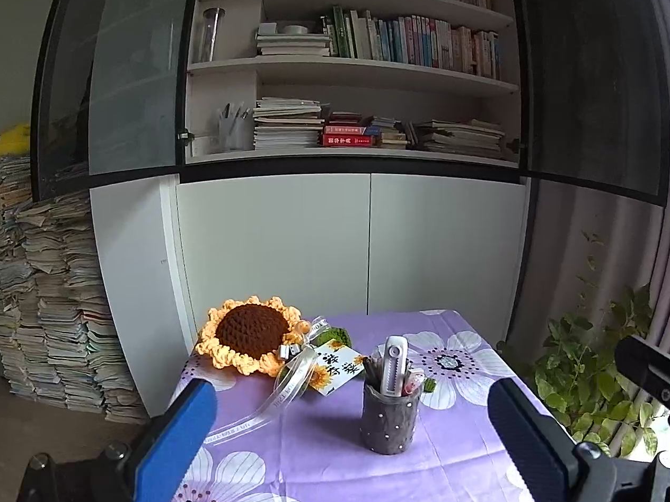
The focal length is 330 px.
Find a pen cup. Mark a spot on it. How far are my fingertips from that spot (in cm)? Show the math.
Where the fingertips would meet: pixel (355, 373), depth: about 13.1 cm
Pen cup: pixel (389, 420), depth: about 35.2 cm
Ahead = object depth - fingertip depth = 35.2 - 13.1 = 22.1 cm
Right of the fingertips: about 3.9 cm
Down from the fingertips: about 11.8 cm
Distance = sqrt(ahead^2 + right^2 + down^2) = sqrt(22.1^2 + 3.9^2 + 11.8^2) = 25.4 cm
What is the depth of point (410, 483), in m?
0.329
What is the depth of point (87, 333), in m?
0.839
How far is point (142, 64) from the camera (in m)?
0.453
